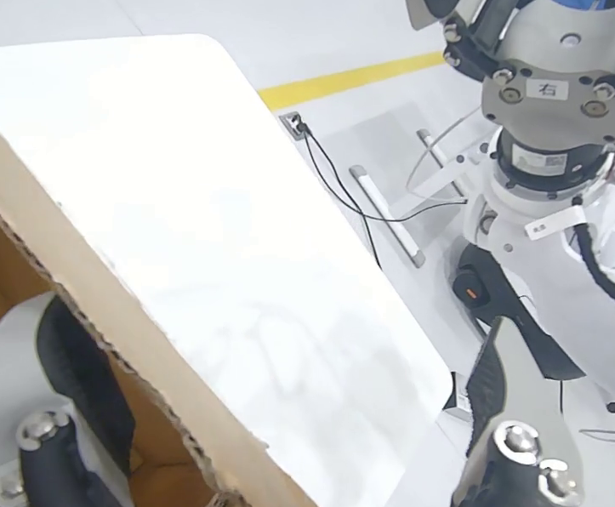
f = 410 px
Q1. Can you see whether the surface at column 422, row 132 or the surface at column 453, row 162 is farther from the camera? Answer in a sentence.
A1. In this photo, of the surface at column 422, row 132 and the surface at column 453, row 162, the more distant one is the surface at column 422, row 132.

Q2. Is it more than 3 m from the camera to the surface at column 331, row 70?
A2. No

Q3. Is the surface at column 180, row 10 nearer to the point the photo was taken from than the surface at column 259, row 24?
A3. Yes

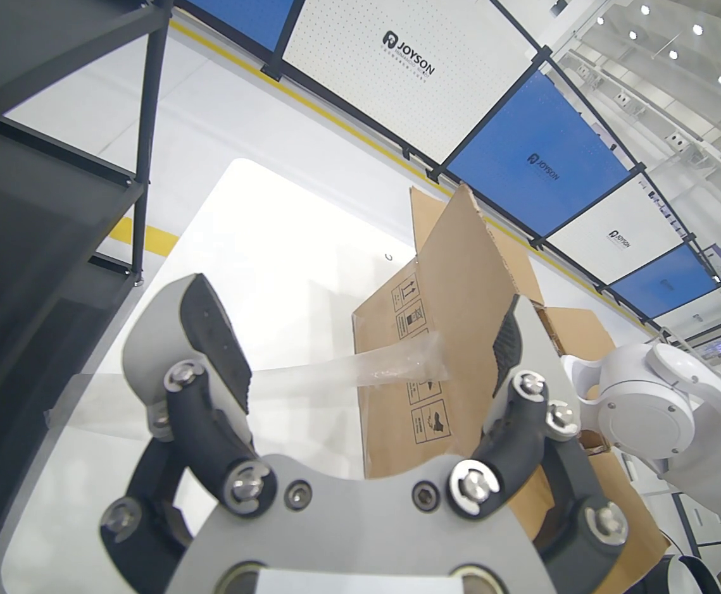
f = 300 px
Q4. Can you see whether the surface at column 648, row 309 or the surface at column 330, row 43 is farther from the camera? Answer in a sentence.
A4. In this photo, of the surface at column 648, row 309 and the surface at column 330, row 43, the more distant one is the surface at column 648, row 309.

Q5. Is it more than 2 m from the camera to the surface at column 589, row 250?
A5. Yes

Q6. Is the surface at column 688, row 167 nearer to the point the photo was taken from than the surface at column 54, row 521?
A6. No

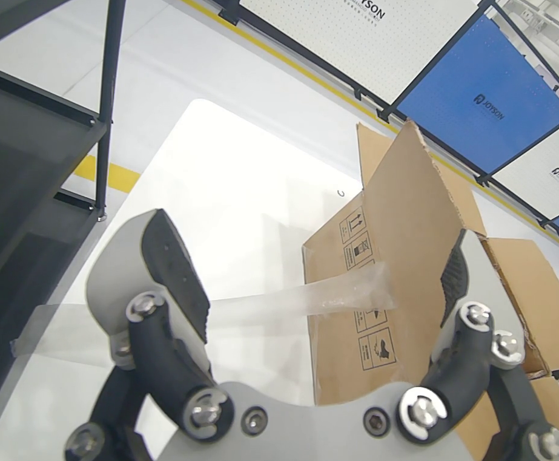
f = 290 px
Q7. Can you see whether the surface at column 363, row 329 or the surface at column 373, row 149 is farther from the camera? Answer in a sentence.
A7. In this photo, of the surface at column 363, row 329 and the surface at column 373, row 149, the more distant one is the surface at column 373, row 149.

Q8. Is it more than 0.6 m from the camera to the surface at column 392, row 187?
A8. No

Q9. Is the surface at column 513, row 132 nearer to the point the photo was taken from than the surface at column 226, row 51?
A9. No

